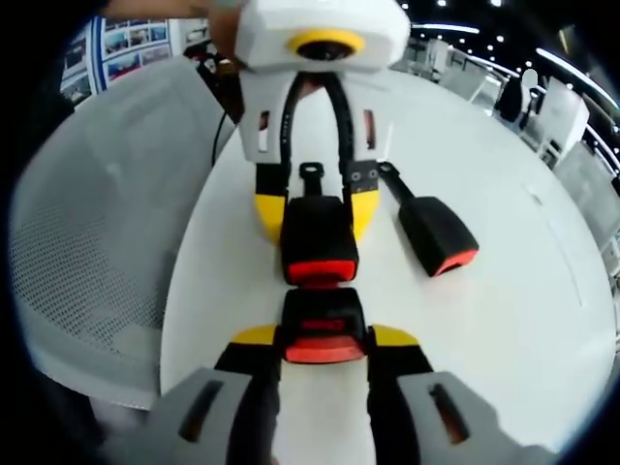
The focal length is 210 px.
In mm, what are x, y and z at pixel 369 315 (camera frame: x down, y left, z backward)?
(54, -36, -132)

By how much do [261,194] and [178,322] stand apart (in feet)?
0.39

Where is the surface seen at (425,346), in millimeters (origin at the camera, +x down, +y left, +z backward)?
(78, -77, -115)

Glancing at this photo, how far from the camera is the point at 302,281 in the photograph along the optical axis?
0.440 ft

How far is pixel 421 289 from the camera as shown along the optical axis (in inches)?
5.60

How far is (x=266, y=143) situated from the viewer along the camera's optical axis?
0.383 ft

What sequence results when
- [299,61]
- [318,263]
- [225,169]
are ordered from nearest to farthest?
[299,61]
[318,263]
[225,169]

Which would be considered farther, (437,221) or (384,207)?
(384,207)

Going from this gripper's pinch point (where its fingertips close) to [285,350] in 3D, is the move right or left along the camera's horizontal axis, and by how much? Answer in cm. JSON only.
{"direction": "left", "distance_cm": 2.1}

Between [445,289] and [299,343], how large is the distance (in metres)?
0.12

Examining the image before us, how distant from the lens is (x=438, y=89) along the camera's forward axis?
0.80 meters

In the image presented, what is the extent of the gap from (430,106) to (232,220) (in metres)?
0.66

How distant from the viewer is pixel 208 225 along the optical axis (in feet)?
0.58

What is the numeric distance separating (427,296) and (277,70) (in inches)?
7.14

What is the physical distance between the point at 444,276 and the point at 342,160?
0.412ft

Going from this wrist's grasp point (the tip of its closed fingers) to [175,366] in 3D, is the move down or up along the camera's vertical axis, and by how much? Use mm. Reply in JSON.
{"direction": "down", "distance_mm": 34}

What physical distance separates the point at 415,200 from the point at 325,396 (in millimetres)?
171

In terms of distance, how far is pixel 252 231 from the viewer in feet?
0.57

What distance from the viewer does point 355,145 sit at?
0.12 metres

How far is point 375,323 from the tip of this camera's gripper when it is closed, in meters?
0.04

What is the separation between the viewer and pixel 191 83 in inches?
8.39

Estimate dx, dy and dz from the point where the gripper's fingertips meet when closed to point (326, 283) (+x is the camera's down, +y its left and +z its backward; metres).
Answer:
(-0.030, -0.003, -0.012)

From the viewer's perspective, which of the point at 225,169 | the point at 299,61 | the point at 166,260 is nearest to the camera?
the point at 299,61

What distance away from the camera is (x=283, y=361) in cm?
11.2

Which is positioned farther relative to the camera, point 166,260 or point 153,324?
point 166,260

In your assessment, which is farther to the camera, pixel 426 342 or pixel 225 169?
pixel 225 169

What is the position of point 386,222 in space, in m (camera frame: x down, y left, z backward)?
(-0.013, -0.064, -0.182)
